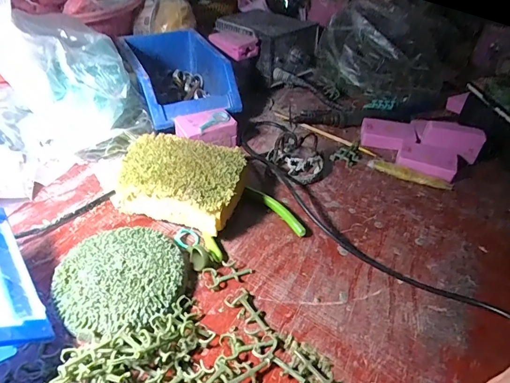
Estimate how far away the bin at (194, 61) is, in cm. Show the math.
Edges: (139, 84), (230, 62)
True span: about 13.6 cm
Span in the image = sqrt((230 - 139)^2 + (84 - 62)^2) = 94 px
Focal length: about 370 px
Depth = focal length * true span / span in the image = 370 * 13.6 / 94 = 53.5 cm
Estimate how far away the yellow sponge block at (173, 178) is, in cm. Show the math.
Edges: (121, 163), (241, 195)
True span: about 13.1 cm
Span in the image = sqrt((241 - 121)^2 + (195 - 163)^2) = 124 px
Depth = focal length * true span / span in the image = 370 * 13.1 / 124 = 39.1 cm
